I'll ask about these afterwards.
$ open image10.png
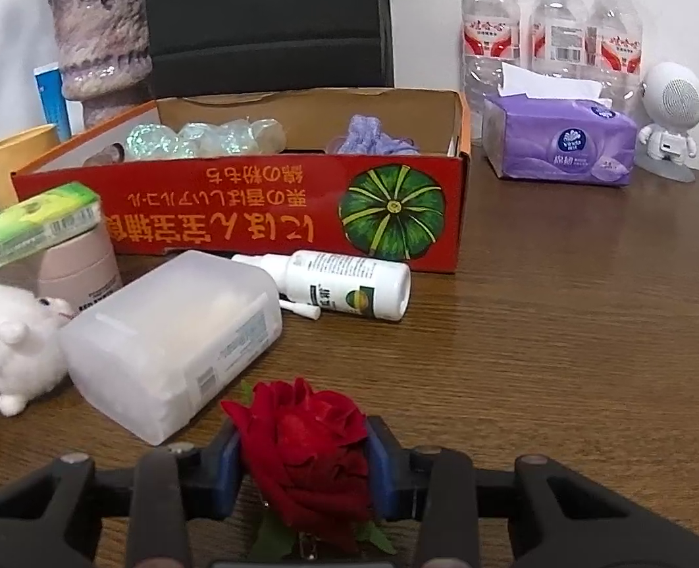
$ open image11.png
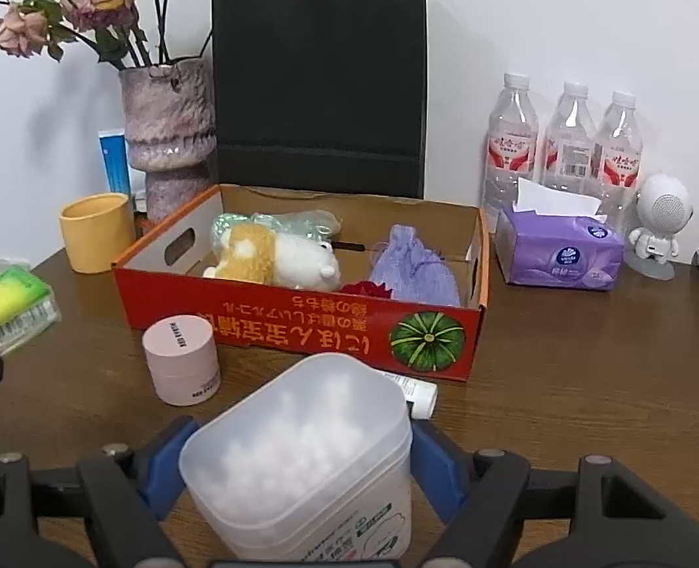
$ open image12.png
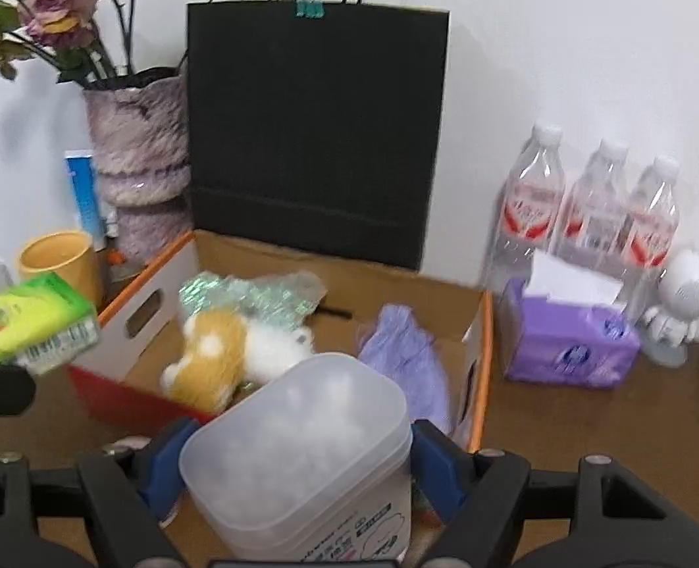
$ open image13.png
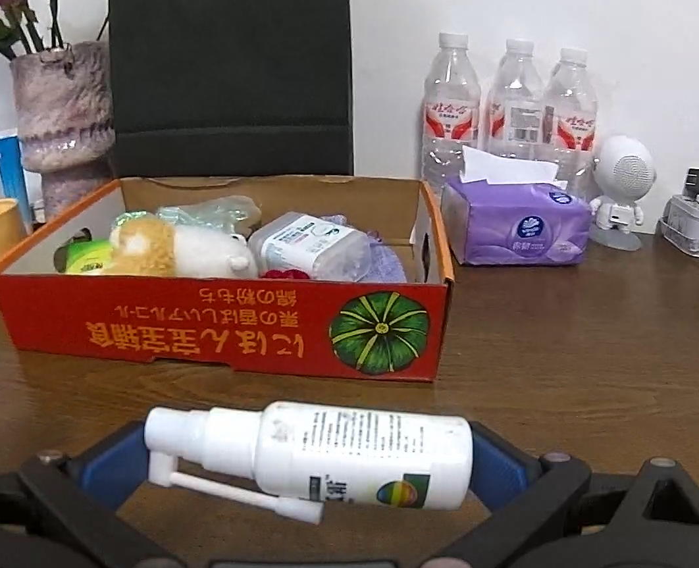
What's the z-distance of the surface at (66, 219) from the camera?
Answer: 394 mm.
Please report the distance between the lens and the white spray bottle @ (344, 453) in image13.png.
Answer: It's about 118 mm away.
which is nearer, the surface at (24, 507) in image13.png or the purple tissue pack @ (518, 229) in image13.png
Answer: Looks like the surface at (24, 507) in image13.png.
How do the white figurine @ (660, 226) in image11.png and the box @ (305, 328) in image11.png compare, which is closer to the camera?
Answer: The box sits closer.
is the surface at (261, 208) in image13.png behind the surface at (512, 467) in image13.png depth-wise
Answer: Yes
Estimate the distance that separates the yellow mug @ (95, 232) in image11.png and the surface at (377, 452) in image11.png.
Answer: Estimated: 535 mm.
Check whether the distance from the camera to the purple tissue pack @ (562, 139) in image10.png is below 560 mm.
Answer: Yes
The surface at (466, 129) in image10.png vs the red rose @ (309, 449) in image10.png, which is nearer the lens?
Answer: The red rose @ (309, 449) in image10.png is closer to the camera.
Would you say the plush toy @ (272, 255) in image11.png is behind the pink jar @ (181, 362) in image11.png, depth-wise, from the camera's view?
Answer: Yes
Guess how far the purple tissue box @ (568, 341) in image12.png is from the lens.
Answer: Around 442 mm.
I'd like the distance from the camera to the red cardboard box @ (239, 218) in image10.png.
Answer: Depth: 291 mm.
